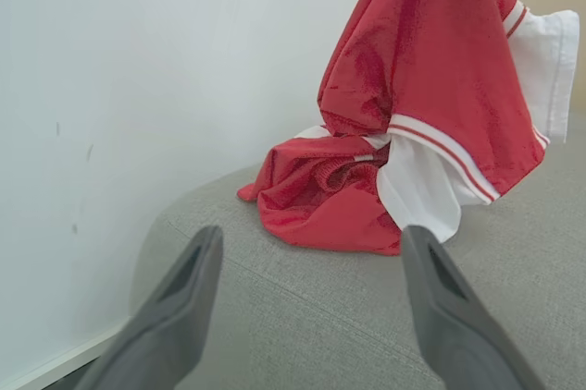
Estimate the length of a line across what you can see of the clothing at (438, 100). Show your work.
True span ≈ 19.9 cm
Opposite edges: (339, 41), (540, 161)
Span in the image = √((540 - 339)² + (161 - 41)²) = 234 px
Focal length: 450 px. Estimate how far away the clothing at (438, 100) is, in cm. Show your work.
Depth = focal length · true span / span in the image = 450 · 19.9 / 234 = 38.3 cm
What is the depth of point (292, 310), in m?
0.394
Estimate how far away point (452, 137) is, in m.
0.378
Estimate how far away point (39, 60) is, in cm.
45.4
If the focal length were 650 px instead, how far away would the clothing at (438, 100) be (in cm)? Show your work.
Depth = focal length · true span / span in the image = 650 · 19.9 / 234 = 55.3 cm
